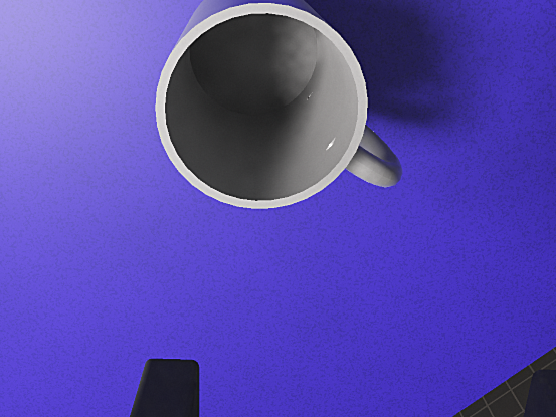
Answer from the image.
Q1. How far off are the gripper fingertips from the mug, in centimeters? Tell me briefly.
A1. Distance from the fingertips to the mug: 20.4 centimeters.

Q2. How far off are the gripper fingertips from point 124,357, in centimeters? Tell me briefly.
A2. Distance from the fingertips to point 124,357: 27.7 centimeters.

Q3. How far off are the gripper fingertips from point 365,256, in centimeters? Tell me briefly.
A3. Distance from the fingertips to point 365,256: 23.1 centimeters.

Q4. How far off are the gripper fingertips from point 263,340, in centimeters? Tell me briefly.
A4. Distance from the fingertips to point 263,340: 25.4 centimeters.

